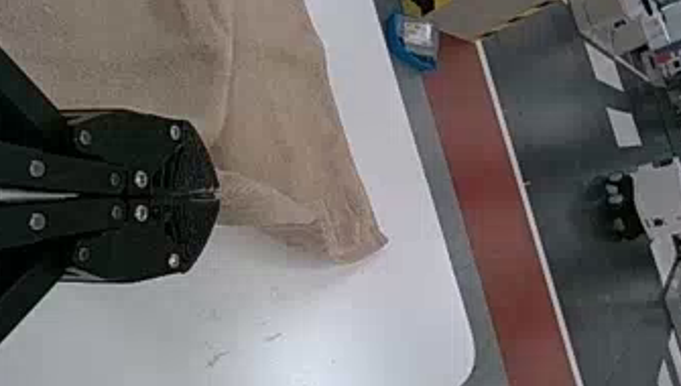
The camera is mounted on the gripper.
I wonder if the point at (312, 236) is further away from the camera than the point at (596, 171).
nope
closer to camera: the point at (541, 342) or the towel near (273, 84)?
the towel near (273, 84)
